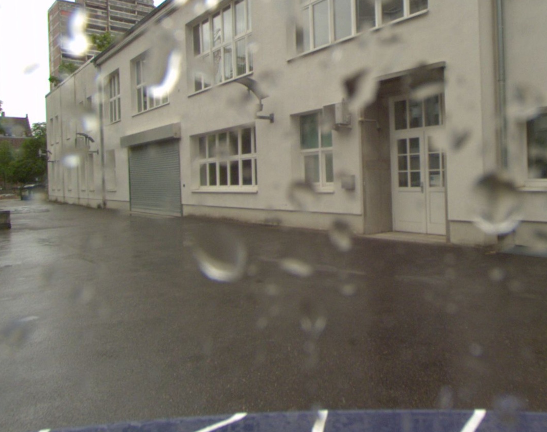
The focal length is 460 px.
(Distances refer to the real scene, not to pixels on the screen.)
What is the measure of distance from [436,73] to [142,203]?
17575mm

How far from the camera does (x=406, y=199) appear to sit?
10.6 metres

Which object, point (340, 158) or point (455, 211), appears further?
point (340, 158)

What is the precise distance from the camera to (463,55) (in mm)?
8030

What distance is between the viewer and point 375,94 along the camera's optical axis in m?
10.0

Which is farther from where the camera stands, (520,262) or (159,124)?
(159,124)

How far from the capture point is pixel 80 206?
32.2 metres

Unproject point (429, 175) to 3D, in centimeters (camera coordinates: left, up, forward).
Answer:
(-353, 91, 1000)

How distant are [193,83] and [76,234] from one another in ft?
23.2

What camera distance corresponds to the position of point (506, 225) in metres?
8.15

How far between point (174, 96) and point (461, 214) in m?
13.9

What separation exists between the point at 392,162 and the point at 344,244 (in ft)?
7.64

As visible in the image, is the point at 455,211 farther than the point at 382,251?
No

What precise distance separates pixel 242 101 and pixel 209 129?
8.58ft

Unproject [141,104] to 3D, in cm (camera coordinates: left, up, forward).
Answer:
(646, 567, 2391)

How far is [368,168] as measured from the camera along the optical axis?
1056cm

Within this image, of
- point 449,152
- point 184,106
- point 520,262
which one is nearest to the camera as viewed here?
point 520,262

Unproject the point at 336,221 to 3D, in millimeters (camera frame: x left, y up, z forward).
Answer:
(-1639, -112, 11487)

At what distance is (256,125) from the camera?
14.1 m

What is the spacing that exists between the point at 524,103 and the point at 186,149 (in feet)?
43.8

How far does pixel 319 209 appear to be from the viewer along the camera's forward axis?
39.1 ft

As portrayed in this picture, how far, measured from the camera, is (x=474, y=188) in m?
8.13

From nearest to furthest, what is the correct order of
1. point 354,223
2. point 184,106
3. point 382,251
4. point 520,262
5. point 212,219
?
point 520,262, point 382,251, point 354,223, point 212,219, point 184,106
